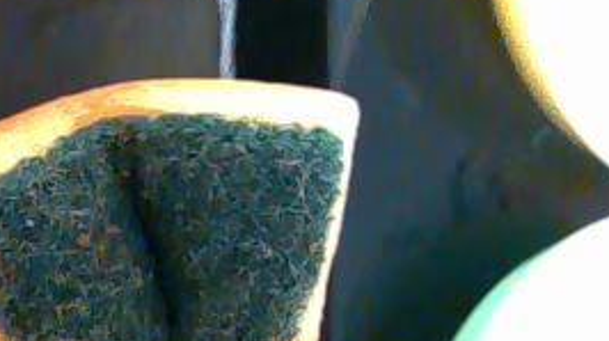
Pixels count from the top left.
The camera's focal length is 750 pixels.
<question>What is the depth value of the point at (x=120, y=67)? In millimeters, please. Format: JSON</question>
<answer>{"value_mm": 173}</answer>
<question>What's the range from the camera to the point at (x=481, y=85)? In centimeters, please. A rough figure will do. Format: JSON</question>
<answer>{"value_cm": 23}</answer>
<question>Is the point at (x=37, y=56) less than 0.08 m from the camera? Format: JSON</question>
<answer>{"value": false}</answer>
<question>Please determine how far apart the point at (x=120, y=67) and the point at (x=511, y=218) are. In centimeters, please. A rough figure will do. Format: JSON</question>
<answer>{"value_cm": 13}</answer>
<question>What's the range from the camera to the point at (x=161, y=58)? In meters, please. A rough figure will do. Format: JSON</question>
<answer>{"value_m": 0.18}</answer>
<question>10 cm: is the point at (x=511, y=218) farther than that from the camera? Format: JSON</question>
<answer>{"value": true}</answer>
